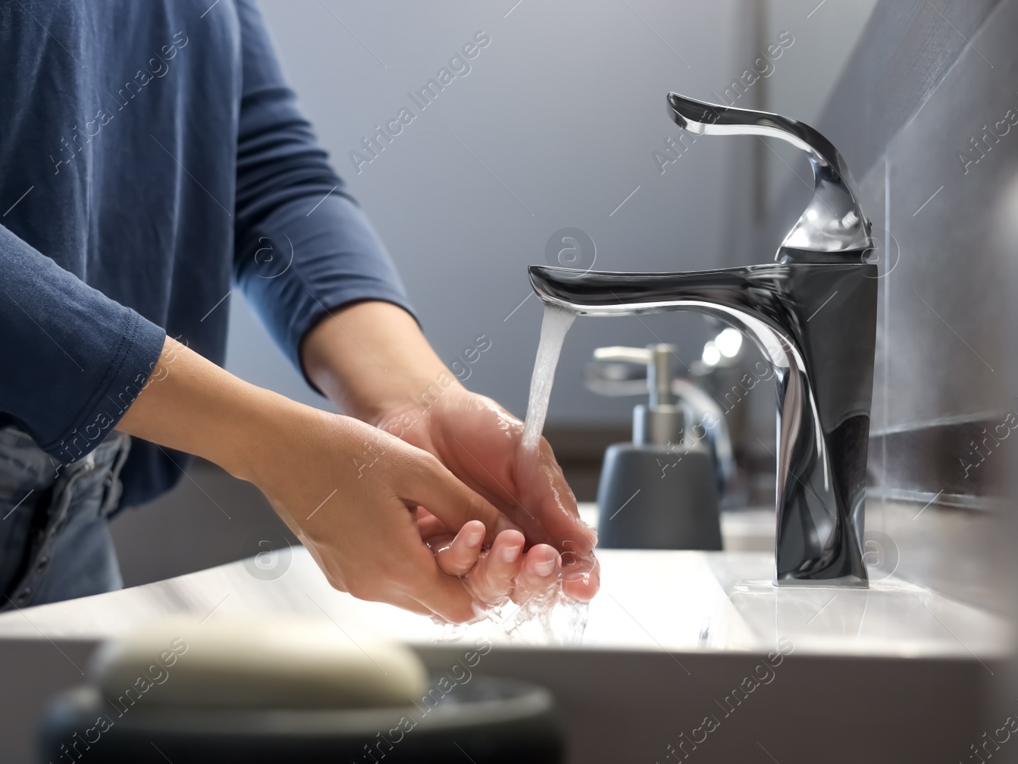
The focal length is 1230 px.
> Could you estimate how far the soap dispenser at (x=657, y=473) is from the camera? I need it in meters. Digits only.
0.83
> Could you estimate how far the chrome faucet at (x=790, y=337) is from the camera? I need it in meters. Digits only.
0.57
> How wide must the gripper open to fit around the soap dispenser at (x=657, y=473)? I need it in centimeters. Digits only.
8
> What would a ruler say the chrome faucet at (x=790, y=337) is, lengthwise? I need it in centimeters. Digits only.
23
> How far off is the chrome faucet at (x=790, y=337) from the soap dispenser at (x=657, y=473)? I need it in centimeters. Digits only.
27
